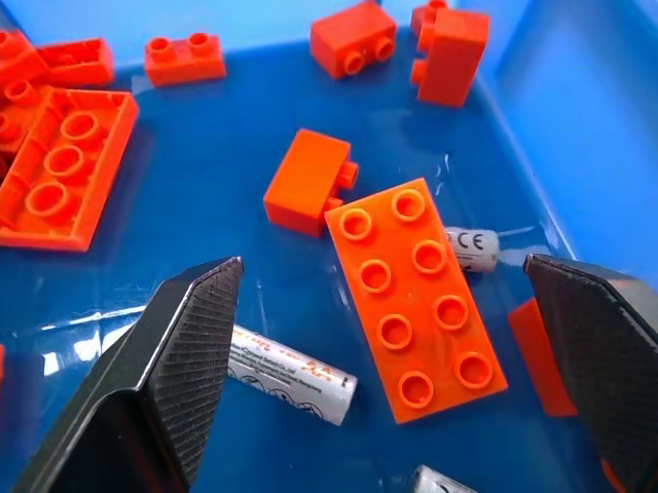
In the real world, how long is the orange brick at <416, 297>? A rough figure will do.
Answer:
6 centimetres.
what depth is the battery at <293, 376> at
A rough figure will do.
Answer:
10 centimetres.
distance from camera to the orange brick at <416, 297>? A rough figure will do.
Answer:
11 centimetres.
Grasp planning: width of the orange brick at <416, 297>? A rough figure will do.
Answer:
3 centimetres.
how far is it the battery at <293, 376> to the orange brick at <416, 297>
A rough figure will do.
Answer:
4 centimetres.
